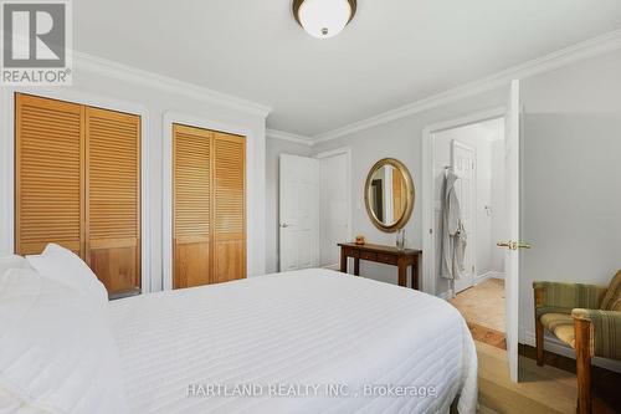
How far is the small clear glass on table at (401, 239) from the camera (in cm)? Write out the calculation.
Opposite edges: (401, 228), (401, 249)
Actual span: about 26.0 cm
Span in pixels = 249 - 228 = 21 px
Focal length: about 270 px
Depth = focal length * actual span / span in pixels = 270 * 26.0 / 21 = 334.3 cm
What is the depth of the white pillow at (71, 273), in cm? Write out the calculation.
Opposite edges: (25, 256), (108, 295)
Actual span: about 40.2 cm
Span in pixels = sqrt((108 - 25)^2 + (295 - 256)^2) = 92 px
Depth = focal length * actual span / span in pixels = 270 * 40.2 / 92 = 118.0 cm
